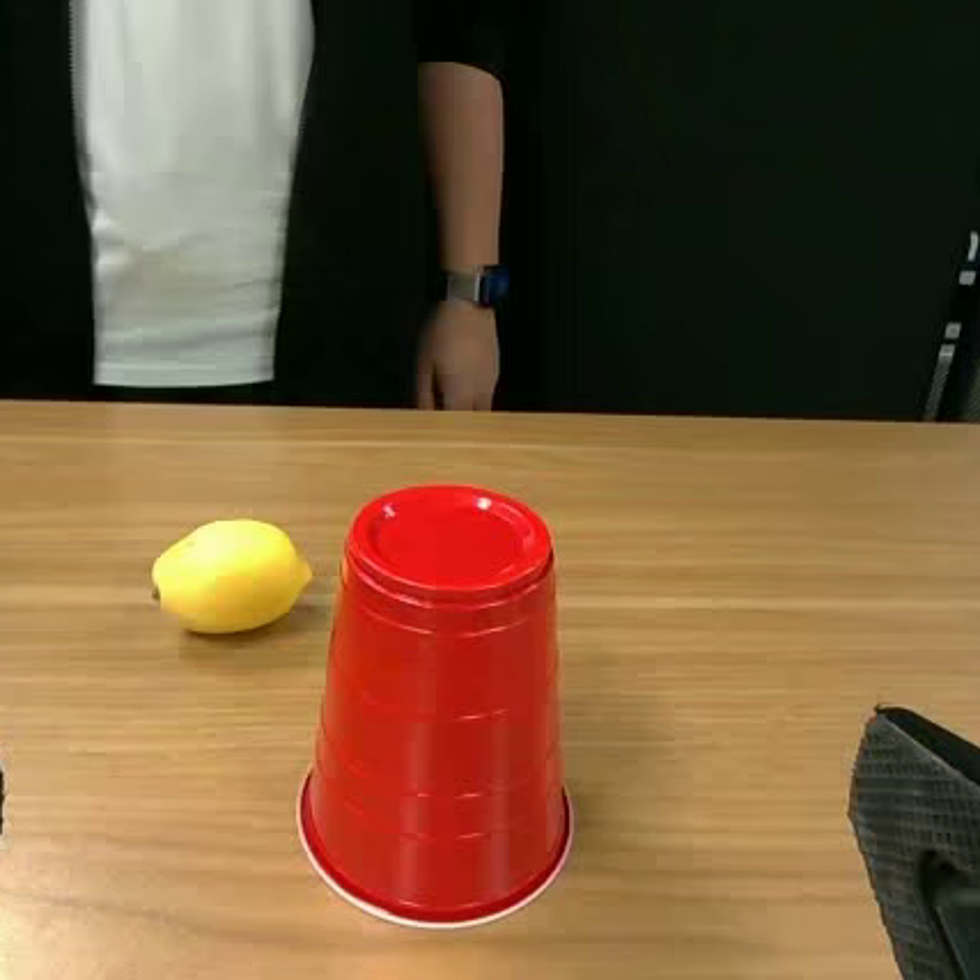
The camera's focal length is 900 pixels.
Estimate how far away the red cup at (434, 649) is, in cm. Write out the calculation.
Actual span ≈ 13.8 cm
Edge pixels: (434, 487), (434, 926)
Span in the image = 926 − 487 = 439 px
Distance from the camera = focal length × actual span / span in the image = 900 × 13.8 / 439 = 28.3 cm
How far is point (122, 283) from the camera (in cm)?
66.7
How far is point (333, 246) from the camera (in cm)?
67.5
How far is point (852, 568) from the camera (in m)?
0.471
